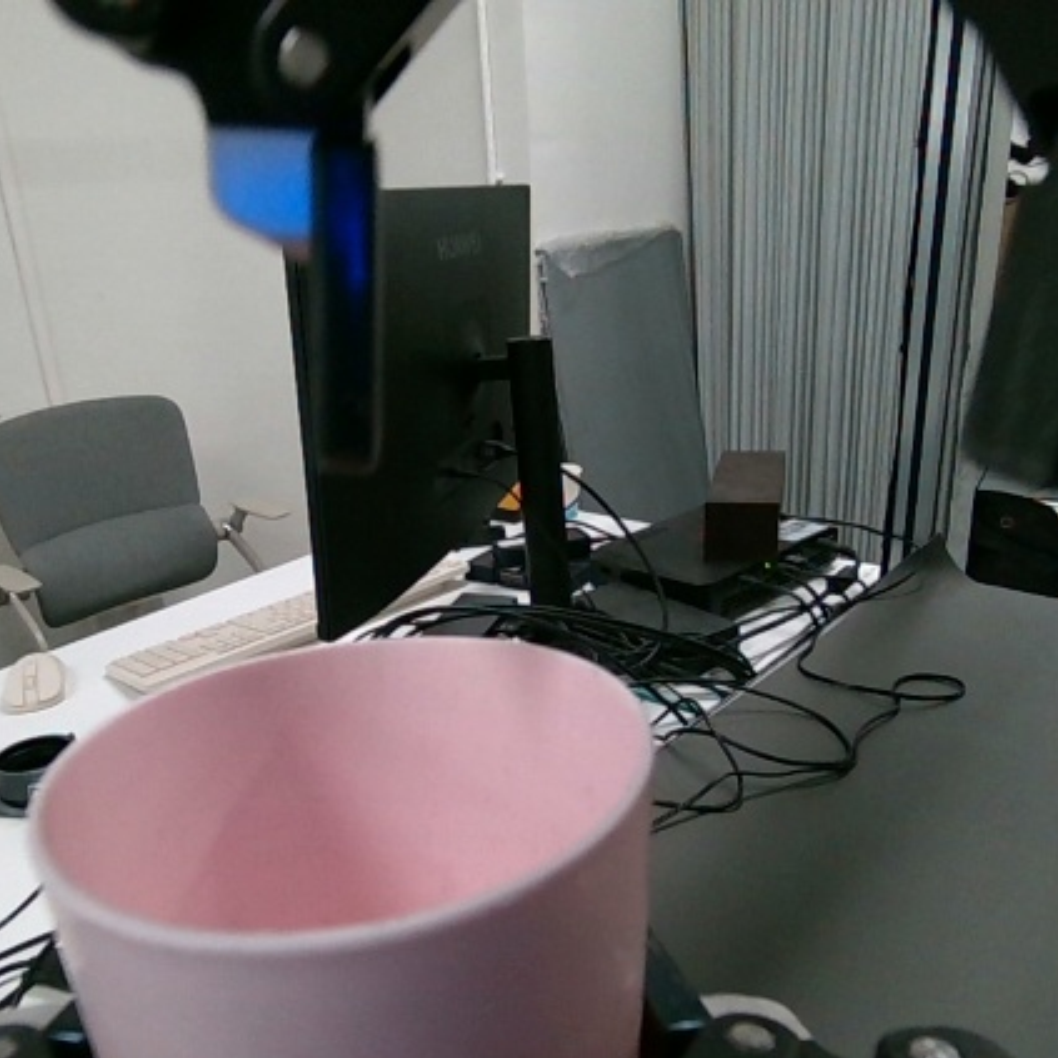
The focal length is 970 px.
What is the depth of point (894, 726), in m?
0.828
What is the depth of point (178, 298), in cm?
233.1
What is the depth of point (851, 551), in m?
1.144
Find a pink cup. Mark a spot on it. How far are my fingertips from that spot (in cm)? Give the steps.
Where the fingertips would meet: at (405, 977), depth ≈ 16.4 cm
Pink cup: at (343, 874), depth ≈ 14.3 cm
Forward = object depth − fingertip depth = 14.3 − 16.4 = -2.1 cm
Right of the fingertips ≈ -0.8 cm
Down from the fingertips ≈ -2.3 cm
Distance = √(forward² + right² + down²) = √((-2.1)² + (-0.8)² + (-2.3)²) = 3.2 cm
